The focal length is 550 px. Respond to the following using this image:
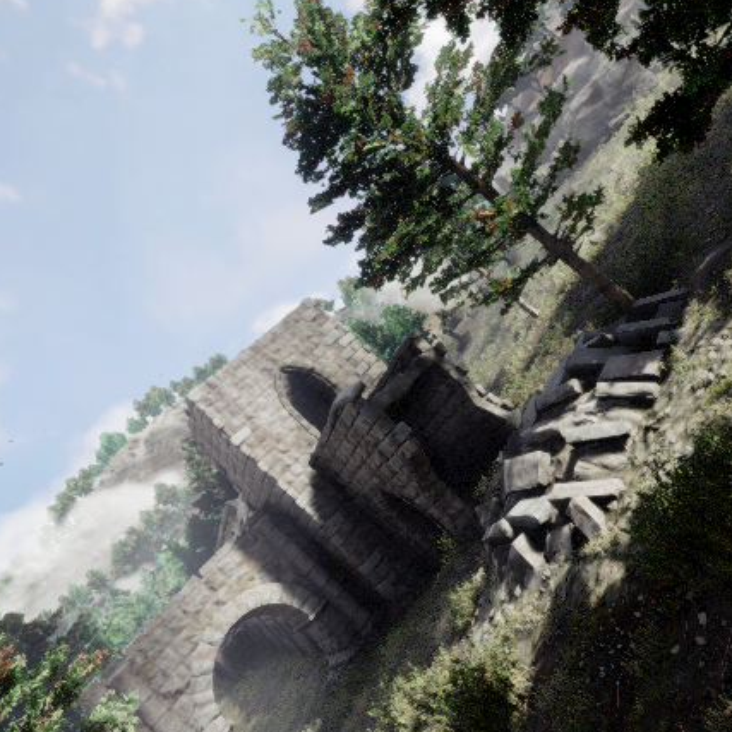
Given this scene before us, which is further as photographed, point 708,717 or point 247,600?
point 247,600

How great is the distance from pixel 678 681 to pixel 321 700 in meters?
18.6

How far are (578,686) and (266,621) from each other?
27.0 metres

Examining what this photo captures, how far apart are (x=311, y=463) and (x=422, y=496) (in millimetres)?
5114

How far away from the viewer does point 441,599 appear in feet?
47.7

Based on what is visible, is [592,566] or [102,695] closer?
[592,566]

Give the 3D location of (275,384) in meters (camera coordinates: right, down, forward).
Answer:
(-3.17, 0.57, 19.88)

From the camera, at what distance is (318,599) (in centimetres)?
1960

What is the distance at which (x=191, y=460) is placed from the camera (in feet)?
183

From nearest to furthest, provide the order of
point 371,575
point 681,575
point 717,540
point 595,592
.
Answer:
point 717,540 < point 681,575 < point 595,592 < point 371,575

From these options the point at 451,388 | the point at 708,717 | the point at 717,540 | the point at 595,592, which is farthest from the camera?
the point at 451,388

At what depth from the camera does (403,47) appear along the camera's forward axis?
38.0 ft

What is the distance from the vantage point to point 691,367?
325 inches

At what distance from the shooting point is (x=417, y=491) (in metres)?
14.7

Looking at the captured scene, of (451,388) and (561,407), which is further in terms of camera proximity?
(451,388)

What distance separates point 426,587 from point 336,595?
3.86 metres

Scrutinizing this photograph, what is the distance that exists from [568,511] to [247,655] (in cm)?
3472

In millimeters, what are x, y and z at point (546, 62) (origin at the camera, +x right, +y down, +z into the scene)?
(3819, -6452, 10778)

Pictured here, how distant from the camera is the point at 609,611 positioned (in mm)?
6713

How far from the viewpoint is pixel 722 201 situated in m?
10.8

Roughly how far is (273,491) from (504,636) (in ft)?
37.0

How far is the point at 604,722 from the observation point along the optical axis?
5.79 meters

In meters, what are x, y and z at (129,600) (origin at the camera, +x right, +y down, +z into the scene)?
(-22.20, 21.82, 56.55)
